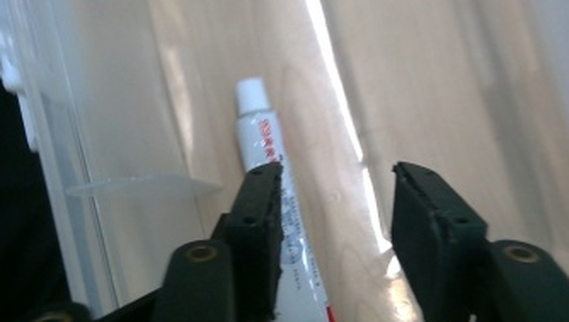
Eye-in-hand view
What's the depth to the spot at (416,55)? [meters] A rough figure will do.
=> Roughly 0.19 meters.
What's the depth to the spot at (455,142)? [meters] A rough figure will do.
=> Roughly 0.19 meters.
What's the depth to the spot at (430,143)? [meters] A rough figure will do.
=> Roughly 0.19 meters.
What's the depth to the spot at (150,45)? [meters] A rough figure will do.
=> Roughly 0.20 meters.
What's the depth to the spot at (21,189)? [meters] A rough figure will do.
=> Roughly 0.20 meters.
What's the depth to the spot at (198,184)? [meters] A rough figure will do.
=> Roughly 0.19 meters.
